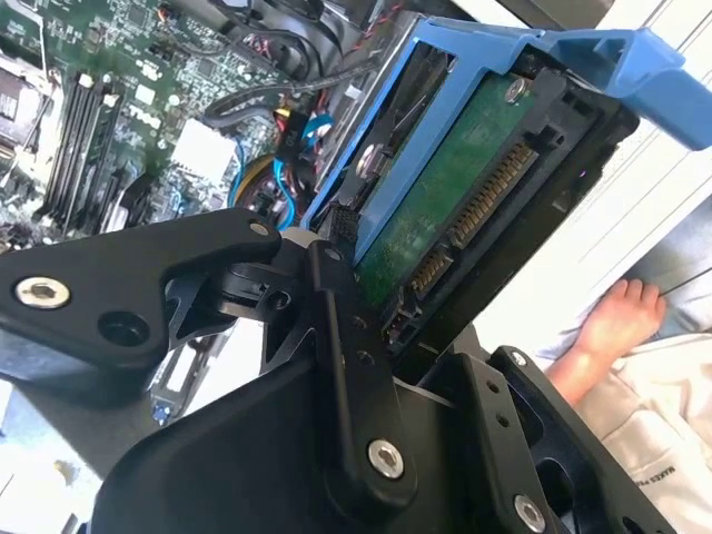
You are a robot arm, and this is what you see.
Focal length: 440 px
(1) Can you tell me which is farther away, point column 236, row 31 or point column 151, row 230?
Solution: point column 236, row 31
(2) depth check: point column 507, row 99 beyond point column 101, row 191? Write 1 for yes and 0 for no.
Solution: 0
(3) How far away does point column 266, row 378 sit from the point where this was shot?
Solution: 77 mm
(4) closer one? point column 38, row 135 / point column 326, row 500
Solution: point column 326, row 500
